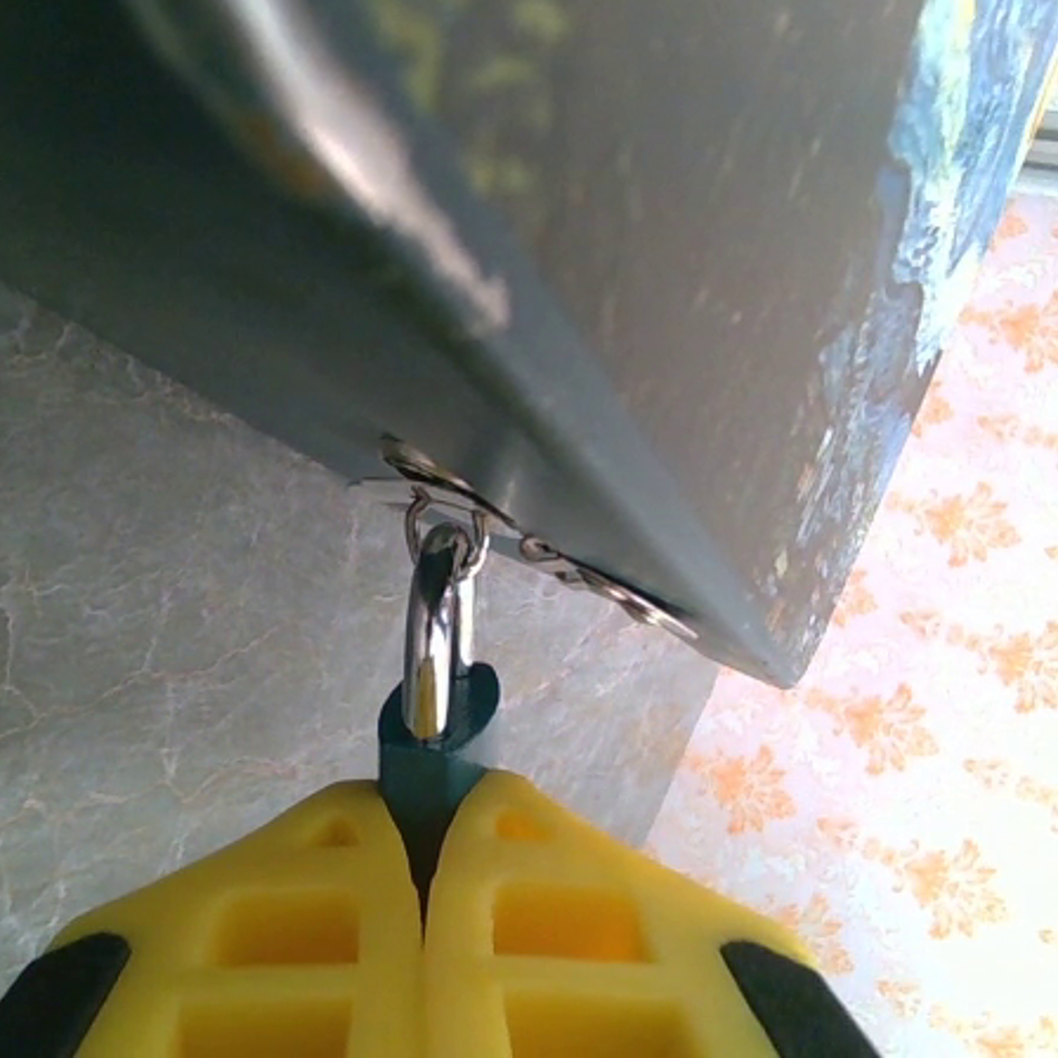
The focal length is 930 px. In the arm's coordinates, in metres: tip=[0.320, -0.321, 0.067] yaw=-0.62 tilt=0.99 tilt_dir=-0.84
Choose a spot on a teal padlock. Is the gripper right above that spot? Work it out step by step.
Teal padlock: pixel (440, 752)
Where the gripper would land: (73, 631)
Error right in the picture ≈ 0.002 m
Error up in the picture ≈ 0.013 m (as if seen from straight overhead; perspective puts the point's pixel below the landing spot)
Picture right, in the arm's axes = (cos(yaw), sin(yaw)) = (cos(-0.62), sin(-0.62)) = (0.814, -0.581)
Picture up, in the arm's axes = (-sin(yaw), cos(yaw)) = (0.581, 0.814)
Move = error right × picture right + error up × picture up = 0.002 × (0.814, -0.581) + 0.013 × (0.581, 0.814) = (0.009, 0.009) m
Target = tip + move = (0.320, -0.321) + (0.009, 0.009) = (0.329, -0.312) m
Distance to move = √(0.009² + 0.009²) = 0.013 m
Lined up (within 0.02 m)? 0.013 < 0.02, so yes
